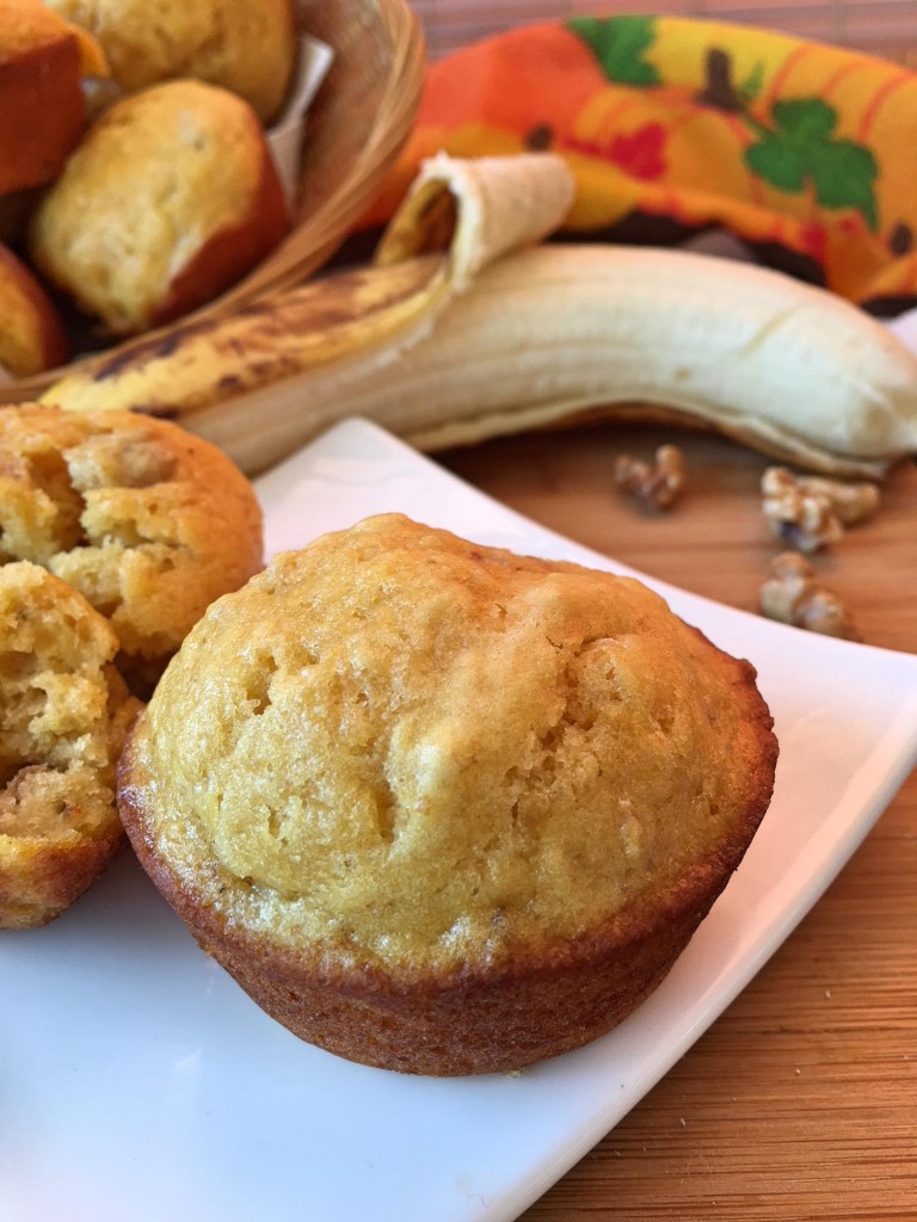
Operator: Give me the depth of the surface at (x=916, y=592).
Robot: Approx. 27.6 cm.
Operator: depth from camera for the muffin at (x=447, y=794)
Robot: Approx. 19.0 cm.
Operator: Is the banana peel strip at (x=338, y=303) or is the surface at (x=436, y=769) the farther one from the camera?
Robot: The banana peel strip at (x=338, y=303).
Operator: How far is the walnut piece at (x=813, y=507) located from the banana peel strip at (x=338, y=303)?
Robot: Approx. 9.3 cm.
Operator: From this vantage point, how far off is the walnut piece at (x=813, y=507)?
Robot: Approx. 28.4 cm.
Operator: In this image, is the surface at (x=823, y=341) over 12 cm away from the camera?
Robot: Yes.
